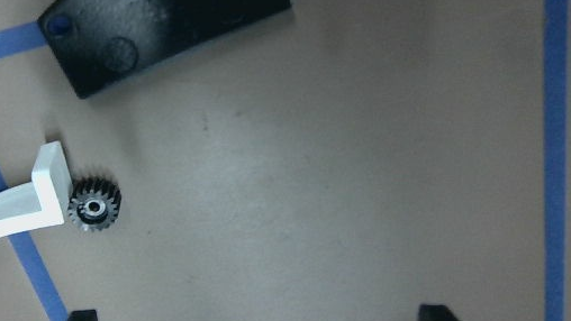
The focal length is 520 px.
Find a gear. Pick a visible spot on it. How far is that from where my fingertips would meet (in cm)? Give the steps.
Where the fingertips would meet: pixel (254, 318), depth ≈ 16.0 cm
Gear: pixel (94, 202), depth ≈ 22.5 cm
Ahead = object depth - fingertip depth = 22.5 - 16.0 = 6.5 cm
Right of the fingertips ≈ -6.4 cm
Down from the fingertips ≈ -2.7 cm
Distance = √(ahead² + right² + down²) = √(6.5² + (-6.4)² + (-2.7)²) = 9.5 cm
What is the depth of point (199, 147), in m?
0.224
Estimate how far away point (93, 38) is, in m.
0.194
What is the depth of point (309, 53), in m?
0.210
